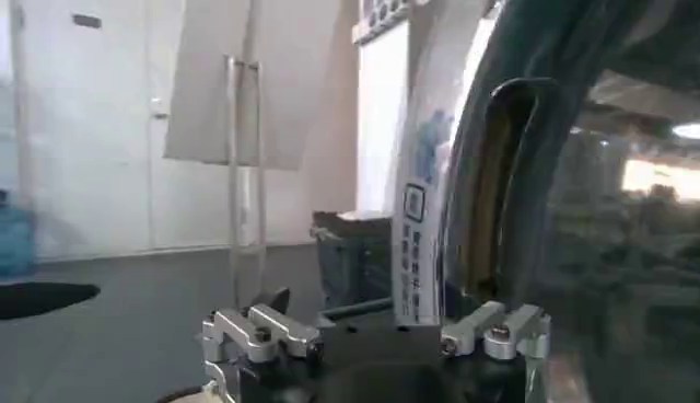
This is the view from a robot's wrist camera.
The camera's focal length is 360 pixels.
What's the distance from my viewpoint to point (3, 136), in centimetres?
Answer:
About 208.8 cm.
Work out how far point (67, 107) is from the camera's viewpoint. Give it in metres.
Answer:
Looks like 2.232 m.
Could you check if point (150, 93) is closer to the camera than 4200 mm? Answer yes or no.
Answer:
Yes.
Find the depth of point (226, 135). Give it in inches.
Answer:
Looks like 53.4 in.
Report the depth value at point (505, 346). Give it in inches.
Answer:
I'd estimate 4.9 in.
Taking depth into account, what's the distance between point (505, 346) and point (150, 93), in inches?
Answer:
Somewhere around 112.7 in.
